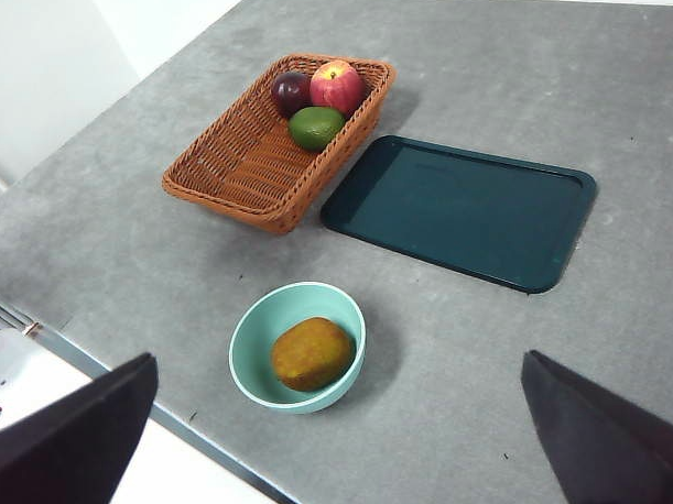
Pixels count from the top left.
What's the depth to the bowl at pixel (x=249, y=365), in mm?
441 mm
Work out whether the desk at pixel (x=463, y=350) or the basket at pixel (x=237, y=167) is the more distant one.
The basket
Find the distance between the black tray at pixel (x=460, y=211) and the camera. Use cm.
53.6 cm
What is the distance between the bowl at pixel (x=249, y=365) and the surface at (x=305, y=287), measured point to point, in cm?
8.5 cm
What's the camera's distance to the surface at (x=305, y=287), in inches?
18.1 in
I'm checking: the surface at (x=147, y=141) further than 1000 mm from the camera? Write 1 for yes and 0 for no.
0
